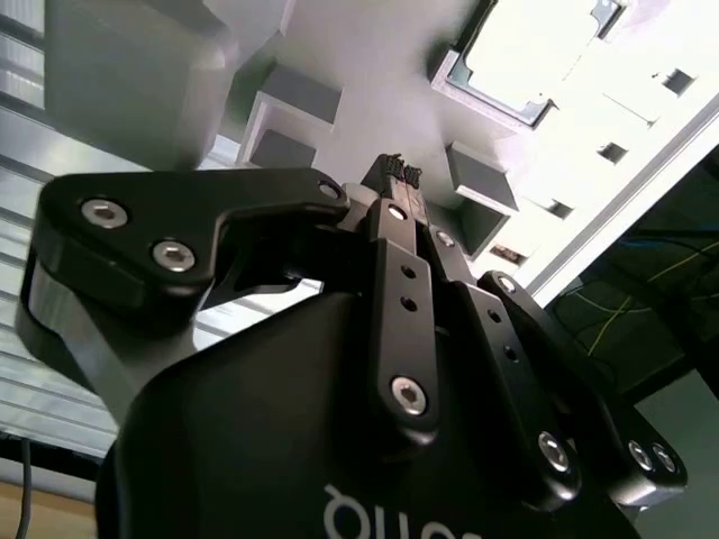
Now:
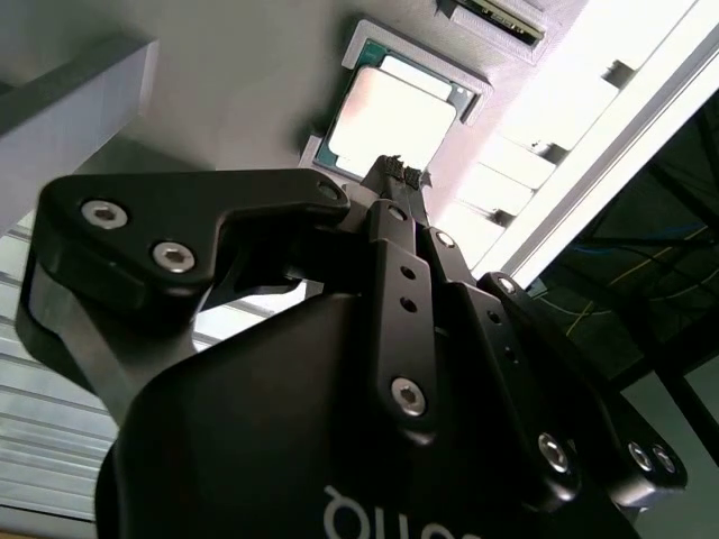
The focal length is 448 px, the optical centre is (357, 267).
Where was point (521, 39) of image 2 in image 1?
out of view
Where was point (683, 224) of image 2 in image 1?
out of view
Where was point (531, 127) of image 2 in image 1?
[668, 53]
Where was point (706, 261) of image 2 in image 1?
out of view
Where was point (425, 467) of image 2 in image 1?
on the gripper
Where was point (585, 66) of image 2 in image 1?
out of view
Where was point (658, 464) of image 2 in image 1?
on the gripper
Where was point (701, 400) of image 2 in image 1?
out of view
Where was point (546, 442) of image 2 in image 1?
on the gripper
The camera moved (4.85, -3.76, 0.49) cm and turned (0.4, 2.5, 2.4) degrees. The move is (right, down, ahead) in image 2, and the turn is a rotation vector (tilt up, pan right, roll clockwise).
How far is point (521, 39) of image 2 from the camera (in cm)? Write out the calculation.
Match in image 1: out of view, so can't triangulate
Estimated depth ≈ 15.0 cm
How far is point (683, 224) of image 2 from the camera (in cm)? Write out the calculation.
Match in image 1: out of view, so can't triangulate
Estimated depth ≈ 116.3 cm
